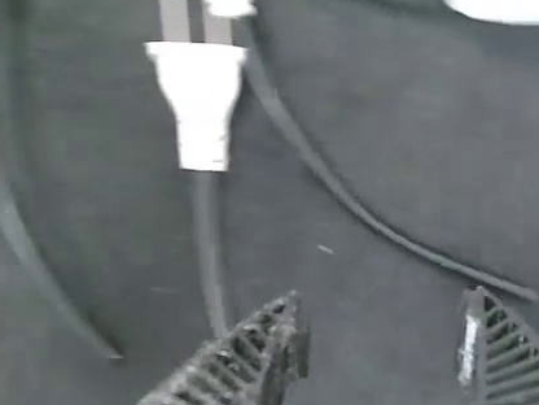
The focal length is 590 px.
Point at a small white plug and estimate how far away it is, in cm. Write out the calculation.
Position in the image: (197, 74)
Edge pixels: (191, 169), (196, 43)
Span in the image = √((196 - 191)² + (169 - 43)²) = 126 px
Real span ≈ 3.9 cm
Depth = focal length · real span / span in the image = 590 · 3.9 / 126 = 18.3 cm
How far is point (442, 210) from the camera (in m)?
0.187
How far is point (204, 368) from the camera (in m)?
0.105
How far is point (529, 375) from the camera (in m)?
0.102
